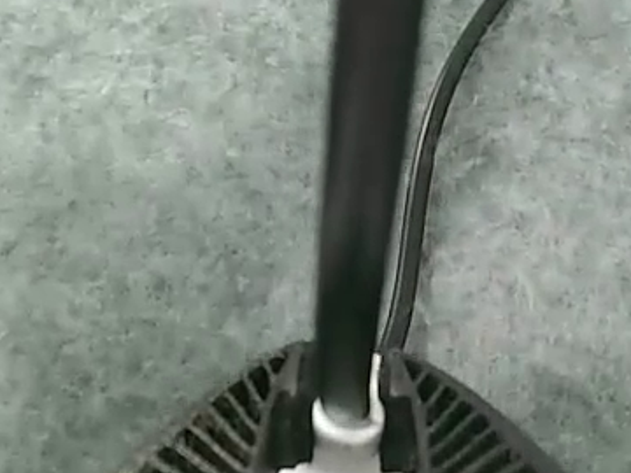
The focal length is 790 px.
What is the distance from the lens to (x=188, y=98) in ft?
0.779

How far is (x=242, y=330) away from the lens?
206 millimetres

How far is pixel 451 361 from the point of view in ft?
0.625

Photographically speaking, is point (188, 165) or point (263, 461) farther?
point (188, 165)

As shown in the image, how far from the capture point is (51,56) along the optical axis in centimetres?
25.5

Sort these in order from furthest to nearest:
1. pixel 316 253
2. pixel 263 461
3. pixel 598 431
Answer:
pixel 316 253 → pixel 598 431 → pixel 263 461

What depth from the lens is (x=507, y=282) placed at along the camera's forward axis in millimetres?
195

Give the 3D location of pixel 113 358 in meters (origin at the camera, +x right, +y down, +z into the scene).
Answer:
(-0.052, 0.032, 0.211)

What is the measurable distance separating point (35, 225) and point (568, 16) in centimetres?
16.2

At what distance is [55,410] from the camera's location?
0.687 ft

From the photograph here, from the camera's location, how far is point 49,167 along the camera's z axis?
0.786 ft

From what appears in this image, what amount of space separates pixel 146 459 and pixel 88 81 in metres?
0.173

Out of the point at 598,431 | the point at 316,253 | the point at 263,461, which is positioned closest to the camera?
the point at 263,461

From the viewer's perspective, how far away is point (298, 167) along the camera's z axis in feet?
0.721

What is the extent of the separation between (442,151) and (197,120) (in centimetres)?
7.2

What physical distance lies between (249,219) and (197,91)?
0.152ft

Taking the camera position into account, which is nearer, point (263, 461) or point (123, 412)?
point (263, 461)

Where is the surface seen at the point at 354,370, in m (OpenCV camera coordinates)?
(0.006, 0.019, 0.115)

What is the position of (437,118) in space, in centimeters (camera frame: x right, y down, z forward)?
(3.3, -3.2, 21.1)

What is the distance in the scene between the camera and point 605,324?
7.31 inches

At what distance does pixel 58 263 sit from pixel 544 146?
13.6 centimetres

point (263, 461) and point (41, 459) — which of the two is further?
point (41, 459)

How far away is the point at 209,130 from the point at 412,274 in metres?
0.076
